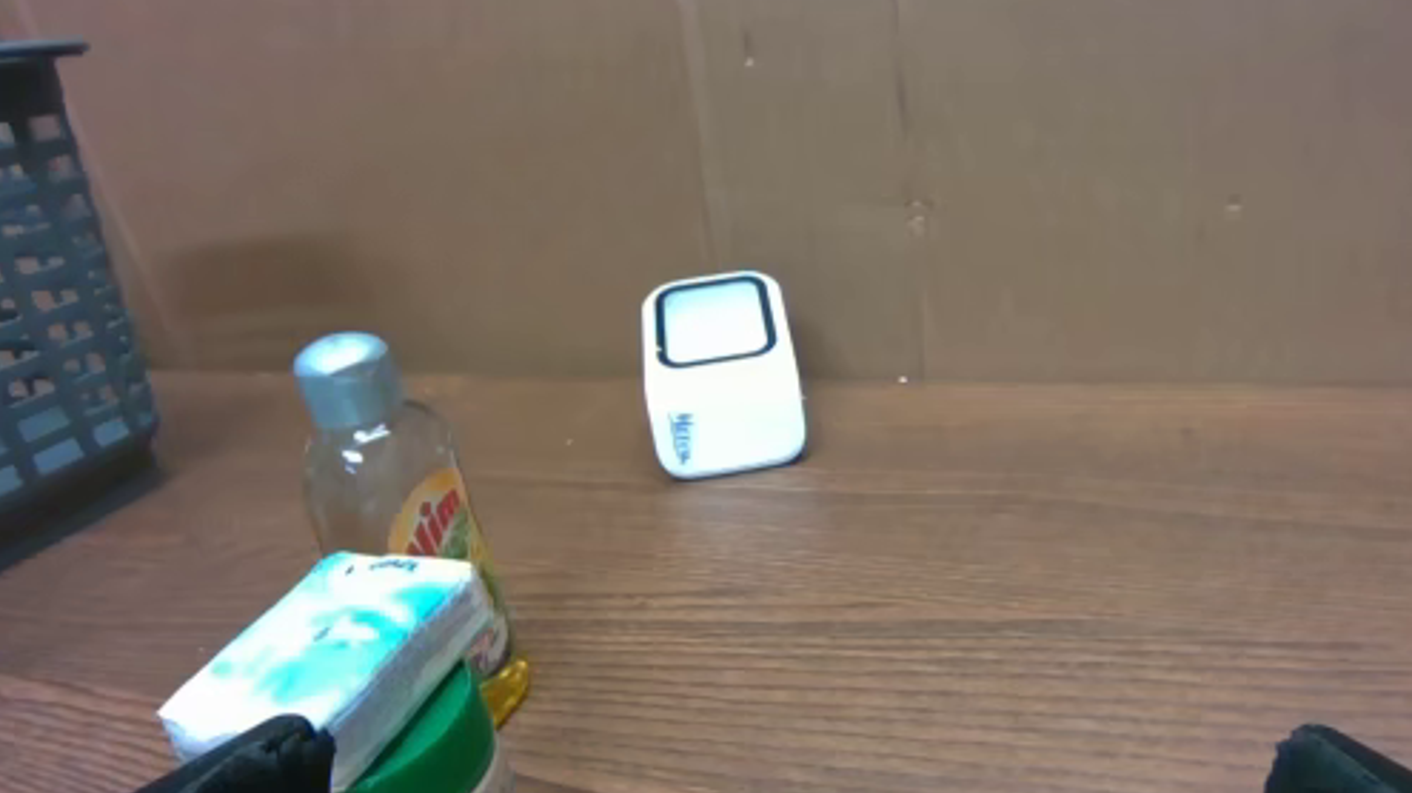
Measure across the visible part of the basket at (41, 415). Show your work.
Actual span ≈ 26.9 cm
Edges: (39, 44), (39, 506)
Apparent span = 506 − 44 = 462 px
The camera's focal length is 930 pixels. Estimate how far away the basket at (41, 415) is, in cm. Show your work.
Depth = focal length × actual span / apparent span = 930 × 26.9 / 462 = 54.1 cm
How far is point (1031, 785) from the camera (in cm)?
31.9
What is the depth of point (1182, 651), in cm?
36.9
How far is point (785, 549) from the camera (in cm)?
47.4
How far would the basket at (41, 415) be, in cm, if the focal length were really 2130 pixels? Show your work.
Depth = focal length × actual span / apparent span = 2130 × 26.9 / 462 = 124.0 cm
